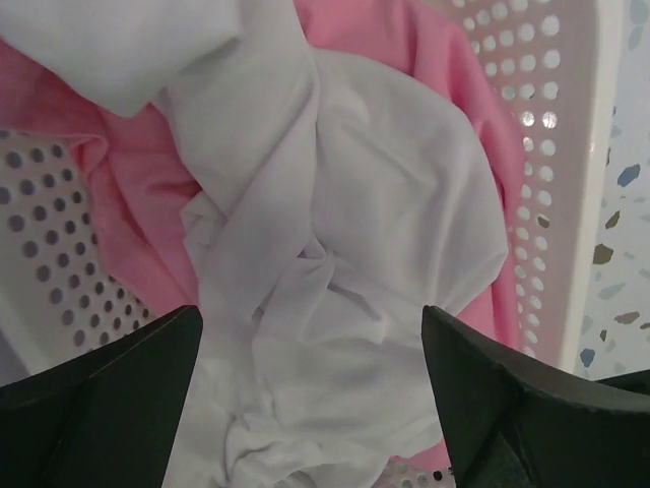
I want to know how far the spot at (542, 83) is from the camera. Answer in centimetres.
15.6 cm.
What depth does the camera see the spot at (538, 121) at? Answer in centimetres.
16.5 cm.
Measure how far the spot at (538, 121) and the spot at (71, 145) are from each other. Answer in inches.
8.0 in.
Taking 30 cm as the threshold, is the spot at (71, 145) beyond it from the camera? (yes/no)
No.
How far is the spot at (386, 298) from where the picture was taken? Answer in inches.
7.4 in.
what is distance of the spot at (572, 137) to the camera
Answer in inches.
6.0 in.
